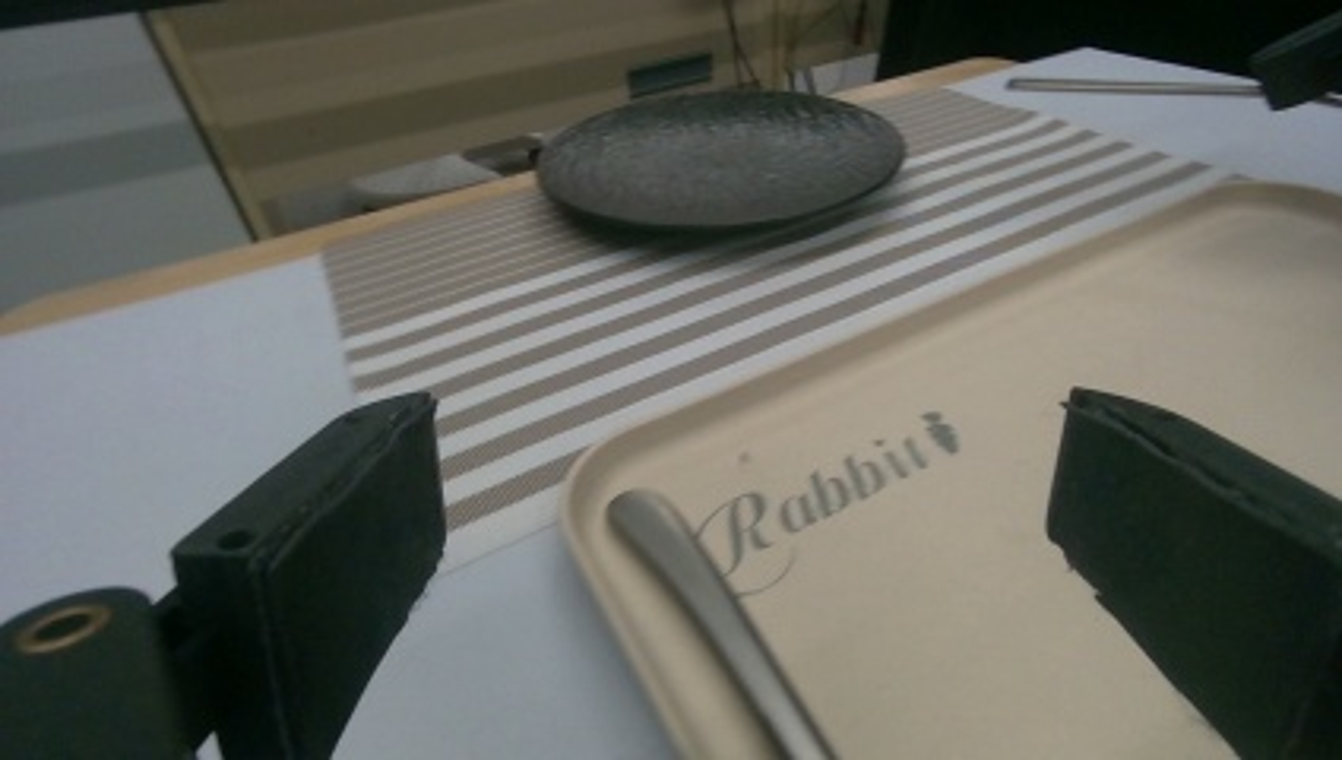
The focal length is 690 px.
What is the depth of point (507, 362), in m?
0.28
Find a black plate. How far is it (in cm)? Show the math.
Location: (713, 159)
Edges: (542, 159), (900, 159)
Apparent size = 900 - 542 = 358 px
Real size ≈ 19.7 cm
Distance from the camera = focal length · real size / apparent size = 690 · 19.7 / 358 = 38.0 cm
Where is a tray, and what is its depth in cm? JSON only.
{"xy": [947, 644], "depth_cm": 16.9}
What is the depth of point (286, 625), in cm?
6.0
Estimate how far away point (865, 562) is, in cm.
18.9
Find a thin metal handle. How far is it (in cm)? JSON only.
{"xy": [644, 517], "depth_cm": 19.9}
